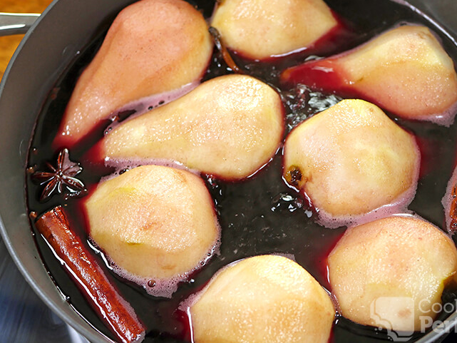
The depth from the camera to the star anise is 0.424 metres.
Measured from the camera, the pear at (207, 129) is 0.424 metres away.
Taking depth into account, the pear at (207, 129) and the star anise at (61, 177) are 0.079 metres apart.
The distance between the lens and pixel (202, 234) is 0.401 metres.
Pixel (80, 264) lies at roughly 0.403 metres from the camera.
